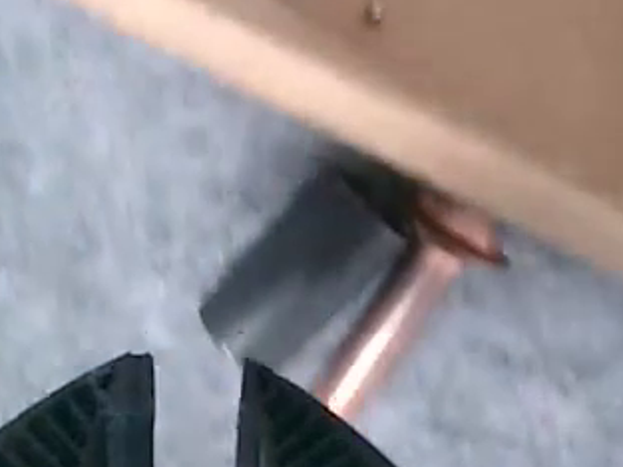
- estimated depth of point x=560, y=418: 6.8 inches
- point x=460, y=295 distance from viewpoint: 6.4 inches
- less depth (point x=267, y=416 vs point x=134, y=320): Point x=267, y=416
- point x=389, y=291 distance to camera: 6.0 inches
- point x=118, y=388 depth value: 4.5 inches
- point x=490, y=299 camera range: 6.5 inches
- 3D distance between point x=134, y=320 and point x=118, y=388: 1.9 inches
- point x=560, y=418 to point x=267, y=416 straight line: 3.0 inches
